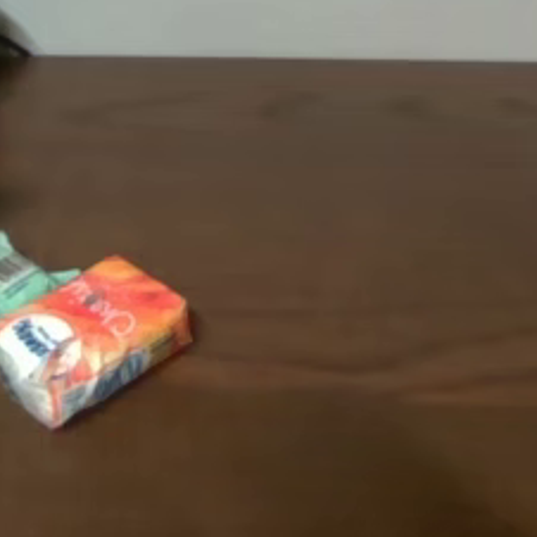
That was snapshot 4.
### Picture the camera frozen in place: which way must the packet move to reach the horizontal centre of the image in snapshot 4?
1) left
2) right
2)

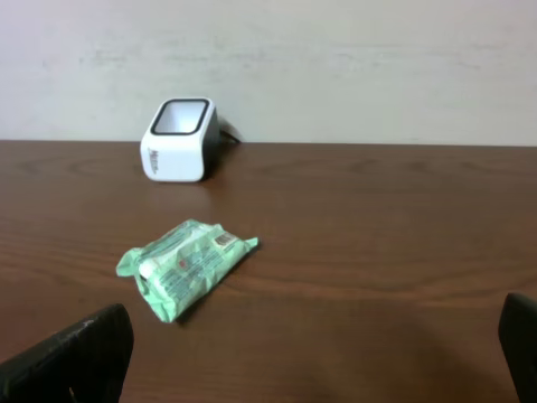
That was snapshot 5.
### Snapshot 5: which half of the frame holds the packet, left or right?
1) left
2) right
1)

